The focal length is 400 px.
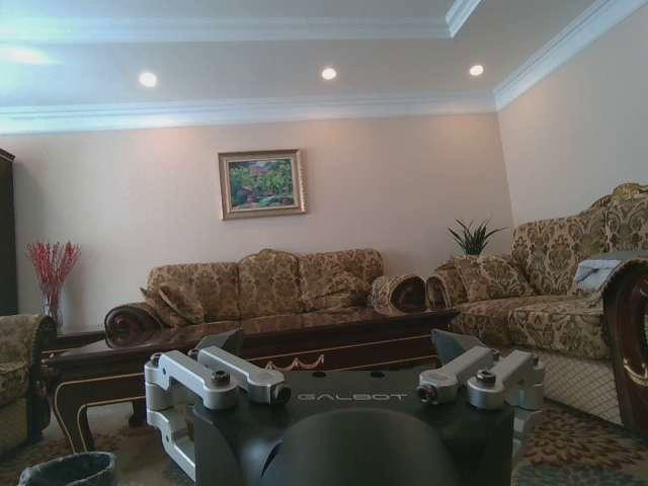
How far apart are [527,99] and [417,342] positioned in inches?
120.85

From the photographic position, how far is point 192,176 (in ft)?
11.673

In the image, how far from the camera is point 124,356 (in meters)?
1.457

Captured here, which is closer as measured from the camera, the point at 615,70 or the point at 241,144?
the point at 615,70

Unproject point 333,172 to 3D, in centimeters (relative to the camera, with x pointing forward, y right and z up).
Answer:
(374.7, 14.0, 70.0)

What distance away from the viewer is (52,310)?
3.096m

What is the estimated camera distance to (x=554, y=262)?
234.9 centimetres

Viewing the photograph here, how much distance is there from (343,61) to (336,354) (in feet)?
8.278

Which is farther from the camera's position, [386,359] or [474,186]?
[474,186]

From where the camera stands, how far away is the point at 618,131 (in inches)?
109.05

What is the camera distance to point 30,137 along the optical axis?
11.123 ft

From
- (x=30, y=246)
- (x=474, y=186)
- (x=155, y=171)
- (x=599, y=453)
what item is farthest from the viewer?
(x=474, y=186)

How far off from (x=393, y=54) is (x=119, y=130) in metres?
2.457

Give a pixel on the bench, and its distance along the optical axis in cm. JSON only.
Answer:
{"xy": [254, 349], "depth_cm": 154.5}

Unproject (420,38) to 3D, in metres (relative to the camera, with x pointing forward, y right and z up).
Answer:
(2.982, 0.775, 1.581)

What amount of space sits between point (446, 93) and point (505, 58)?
0.660 metres

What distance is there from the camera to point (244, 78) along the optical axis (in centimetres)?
330.7

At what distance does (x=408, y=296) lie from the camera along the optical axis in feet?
9.196
